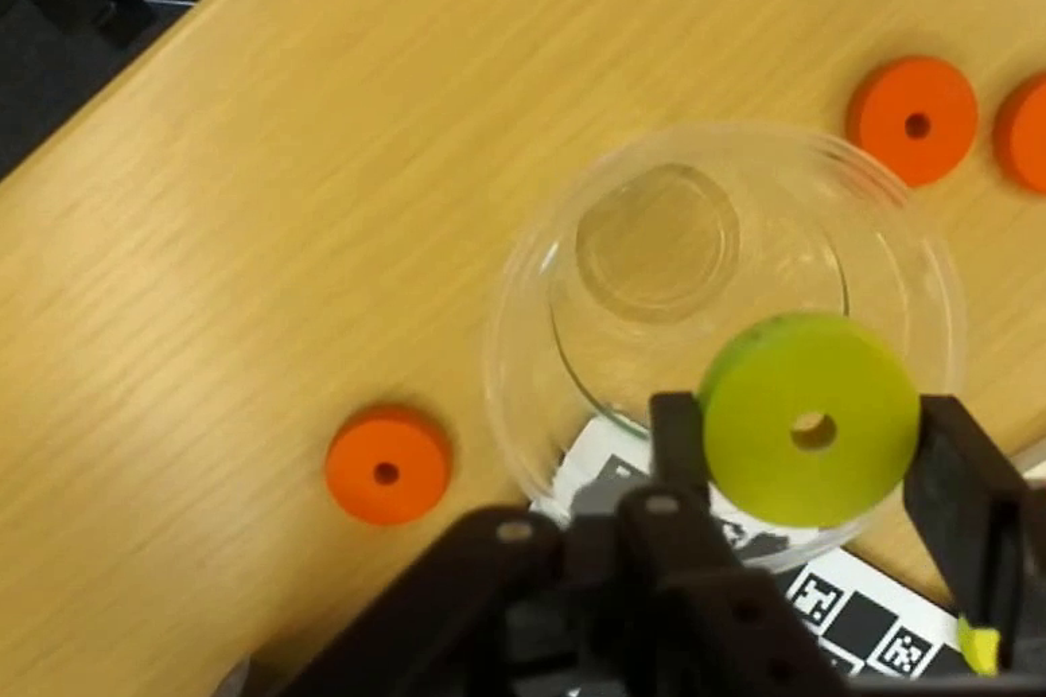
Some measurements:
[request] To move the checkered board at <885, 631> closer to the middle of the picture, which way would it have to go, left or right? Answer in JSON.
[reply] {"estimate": "left"}
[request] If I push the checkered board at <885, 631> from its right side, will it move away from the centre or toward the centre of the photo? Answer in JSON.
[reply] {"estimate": "toward the centre"}
